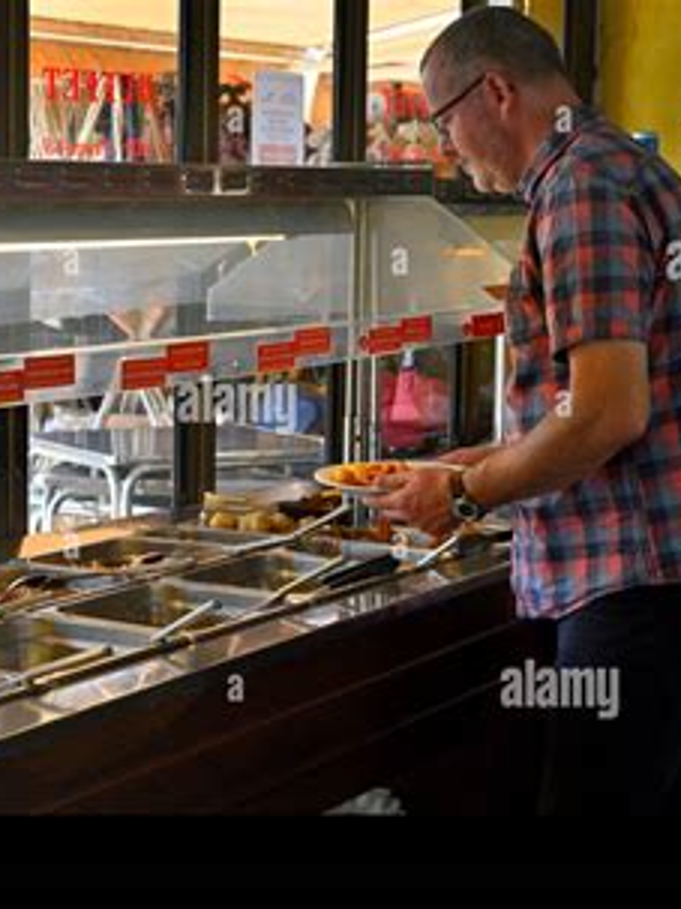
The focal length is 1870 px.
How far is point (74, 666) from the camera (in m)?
2.921
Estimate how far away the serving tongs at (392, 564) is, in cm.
372.7
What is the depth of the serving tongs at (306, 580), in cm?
352.2
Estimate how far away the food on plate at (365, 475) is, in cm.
362.3
